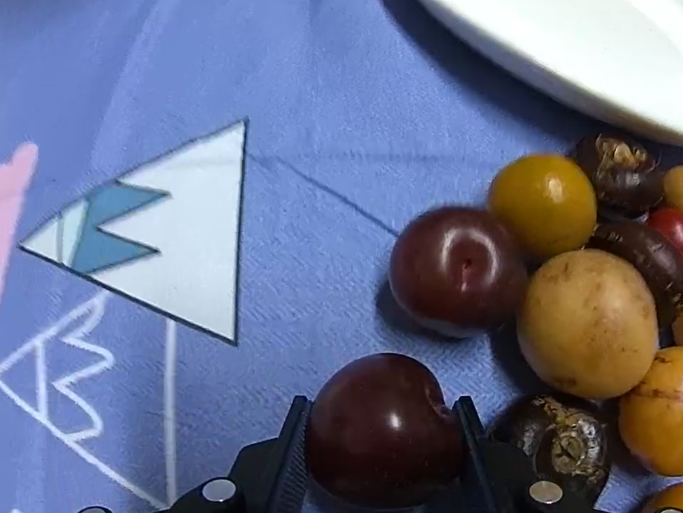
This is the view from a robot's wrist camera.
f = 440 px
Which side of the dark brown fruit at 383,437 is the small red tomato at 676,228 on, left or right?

right

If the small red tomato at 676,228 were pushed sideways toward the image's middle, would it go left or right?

left

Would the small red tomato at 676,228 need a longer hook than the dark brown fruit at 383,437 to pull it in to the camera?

yes

